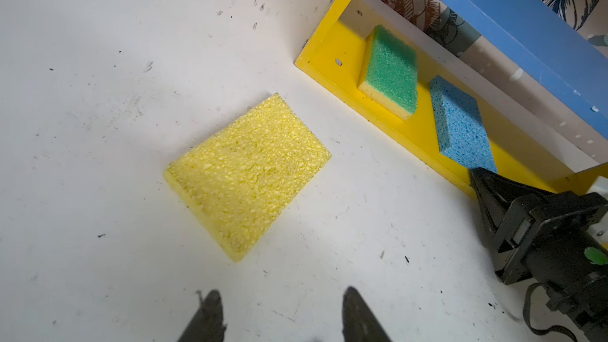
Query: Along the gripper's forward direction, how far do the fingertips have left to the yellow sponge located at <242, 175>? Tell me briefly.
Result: Close to 12 cm.
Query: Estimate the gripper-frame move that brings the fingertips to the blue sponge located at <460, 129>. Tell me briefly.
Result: Shift 23 cm right, 7 cm down and 26 cm forward.
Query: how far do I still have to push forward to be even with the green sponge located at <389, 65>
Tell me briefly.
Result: 28 cm from the fingertips.
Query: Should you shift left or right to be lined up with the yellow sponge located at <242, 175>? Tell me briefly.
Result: I'm going with left.
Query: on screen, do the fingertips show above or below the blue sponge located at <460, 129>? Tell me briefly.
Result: The fingertips appear below the blue sponge located at <460, 129> in the image.
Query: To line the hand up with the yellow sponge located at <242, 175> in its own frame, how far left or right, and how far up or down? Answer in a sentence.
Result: It's 3 cm left and 3 cm down in the gripper's frame.
